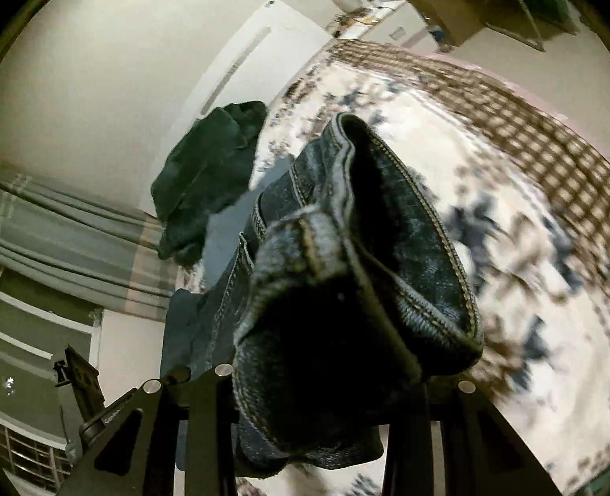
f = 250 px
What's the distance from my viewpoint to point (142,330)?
about 51.8in
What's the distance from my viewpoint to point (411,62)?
about 18.0in
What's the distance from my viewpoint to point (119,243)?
about 58.3in
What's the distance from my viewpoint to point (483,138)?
about 10.8in
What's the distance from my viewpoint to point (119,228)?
about 60.6in
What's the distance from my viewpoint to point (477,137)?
about 11.2in
